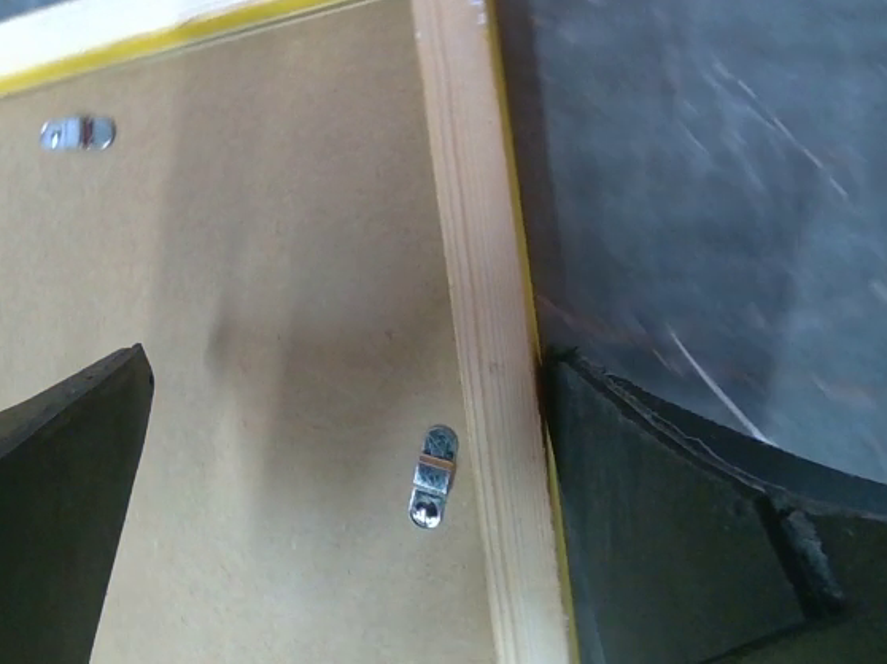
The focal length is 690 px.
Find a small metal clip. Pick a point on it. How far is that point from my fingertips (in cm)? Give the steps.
Where the fingertips would meet: pixel (342, 362), depth ≈ 15.0 cm
Small metal clip: pixel (434, 472), depth ≈ 15.5 cm
Forward = object depth - fingertip depth = 15.5 - 15.0 = 0.5 cm
Right of the fingertips ≈ 2.1 cm
Down from the fingertips ≈ 2.6 cm
Distance = √(forward² + right² + down²) = √(0.5² + 2.1² + 2.6²) = 3.4 cm
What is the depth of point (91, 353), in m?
0.186
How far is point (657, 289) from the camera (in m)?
0.149
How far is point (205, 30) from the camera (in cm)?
16.9
